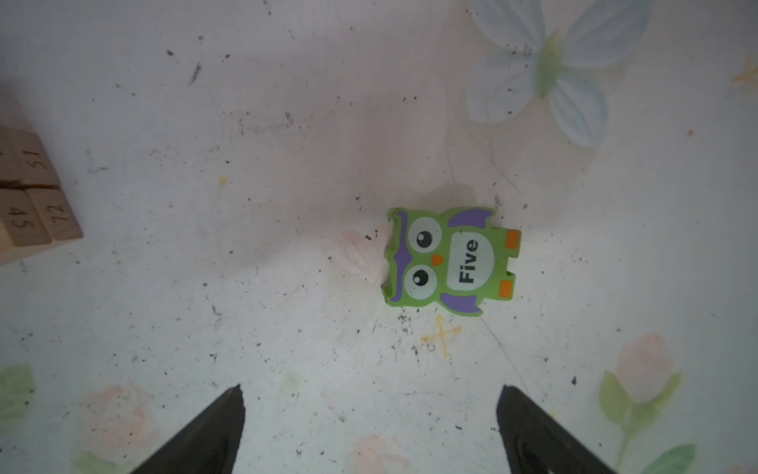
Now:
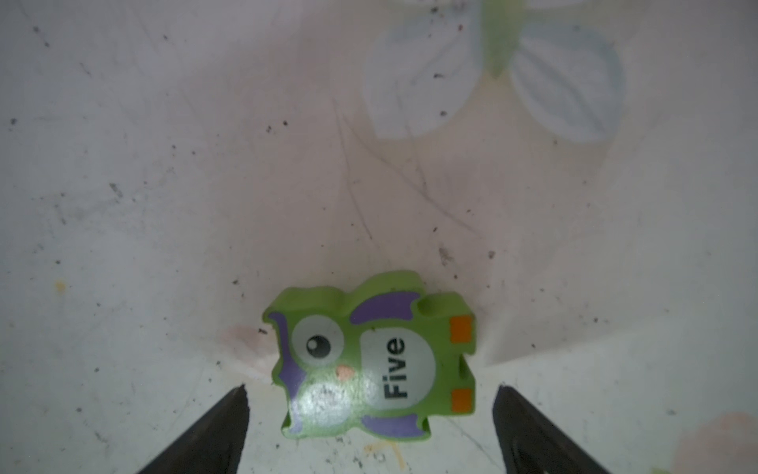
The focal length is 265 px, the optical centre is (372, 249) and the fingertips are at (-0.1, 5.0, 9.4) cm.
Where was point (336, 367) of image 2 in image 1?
[432, 255]
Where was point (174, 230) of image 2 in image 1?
[323, 154]
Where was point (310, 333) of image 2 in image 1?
[420, 229]
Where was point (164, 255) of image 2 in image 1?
[310, 170]
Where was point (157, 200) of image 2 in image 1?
[316, 130]
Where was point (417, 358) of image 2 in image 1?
[483, 255]
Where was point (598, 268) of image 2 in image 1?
[585, 224]
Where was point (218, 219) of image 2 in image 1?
[356, 151]
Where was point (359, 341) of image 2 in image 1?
[450, 239]
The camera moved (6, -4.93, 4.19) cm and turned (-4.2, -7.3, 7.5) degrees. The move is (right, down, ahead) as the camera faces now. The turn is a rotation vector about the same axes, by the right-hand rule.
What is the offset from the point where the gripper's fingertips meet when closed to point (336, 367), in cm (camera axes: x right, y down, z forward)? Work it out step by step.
Match in image 1: (432, 255)
Lens distortion: small
Without the rotation = (432, 255) rotated by (4.2, 7.3, -7.5) degrees = (468, 225)
Shift in y = 225 - 367 = -142 px
Pixels from centre = 225 - 249 = -24 px
Depth = (focal length × move down - pixels from centre × move ahead) / shift = (265 × (-4.93) - (-24) × 4.19) / (-142) = (-1306.45 - (-100.56)) / (-142) = -1205.89 / (-142) = 8.5 cm
Right of the camera ≈ -1.2 cm
Down from the camera ≈ 3.5 cm
From the fingertips = (right, down, depth) - fingertips = (-1.2, 3.5, 8.5) - (-0.1, 5.0, 9.4) = (-1.1, -1.5, -0.9) cm
Between the fingers? maybe
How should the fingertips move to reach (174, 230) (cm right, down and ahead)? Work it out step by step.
Match in image 1: (323, 154)
Lens distortion: small
Without the rotation = (323, 154) rotated by (4.2, 7.3, -7.5) degrees = (343, 139)
Shift in x = 343 - 174 = 169 px
Pixels from centre = 343 - 372 = -29 px
Depth = (focal length × move right - pixels from centre × move ahead) / shift = (265 × 6 - (-29) × 4.19) / 169 = (1590 - (-121.51)) / 169 = 1711.51 / 169 = 10.1 cm
Right of the camera = (x - centre x) × depth / focal length = (174 - 372) × 10.1 / 265 = -7.5 cm
Down from the camera = (y - centre y) × depth / focal length = (230 - 249) × 10.1 / 265 = -0.7 cm
From the fingertips = (right, down, depth) - fingertips = (-7.5, -0.7, 10.1) - (-0.1, 5.0, 9.4) = (-7.4, -5.7, 0.7) cm
Between the fingers? no
